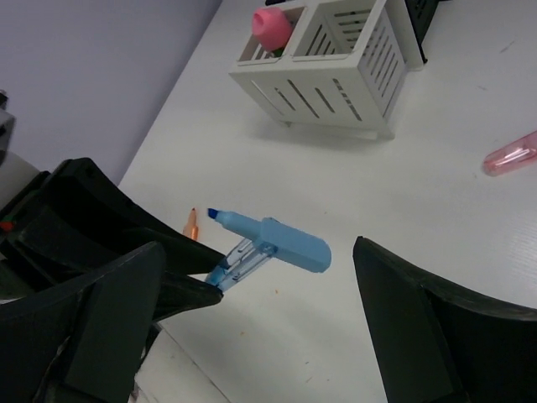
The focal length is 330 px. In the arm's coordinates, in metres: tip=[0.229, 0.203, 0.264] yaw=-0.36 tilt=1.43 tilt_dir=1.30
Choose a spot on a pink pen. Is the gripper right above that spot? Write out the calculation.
Pink pen: at (517, 154)
Spot straight below the gripper: (403, 327)
Gap right in the picture ≈ 0.141 m
Gap up in the picture ≈ 0.141 m
Picture right, in the arm's axes = (cos(yaw), sin(yaw)) = (cos(-0.36), sin(-0.36)) = (0.936, -0.352)
Picture up, in the arm's axes = (-sin(yaw), cos(yaw)) = (0.352, 0.936)
Move = gap right × picture right + gap up × picture up = 0.141 × (0.936, -0.352) + 0.141 × (0.352, 0.936) = (0.182, 0.082) m
New position = tip + move = (0.229, 0.203) + (0.182, 0.082) = (0.411, 0.285) m
Length of the move = √(0.182² + 0.082²) = 0.200 m
Lined up (within 0.02 m)? 0.200 ≥ 0.02, so no
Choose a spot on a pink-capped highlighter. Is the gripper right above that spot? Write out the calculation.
Pink-capped highlighter: at (271, 25)
Spot straight below the gripper: (403, 327)
Gap right in the picture ≈ -0.040 m
Gap up in the picture ≈ 0.314 m
Picture right, in the arm's axes = (cos(yaw), sin(yaw)) = (cos(-0.36), sin(-0.36)) = (0.936, -0.352)
Picture up, in the arm's axes = (-sin(yaw), cos(yaw)) = (0.352, 0.936)
Move = gap right × picture right + gap up × picture up = -0.040 × (0.936, -0.352) + 0.314 × (0.352, 0.936) = (0.073, 0.308) m
New position = tip + move = (0.229, 0.203) + (0.073, 0.308) = (0.302, 0.511) m
Length of the move = √(0.073² + 0.308²) = 0.317 m
Lined up (within 0.02 m)? 0.317 ≥ 0.02, so no
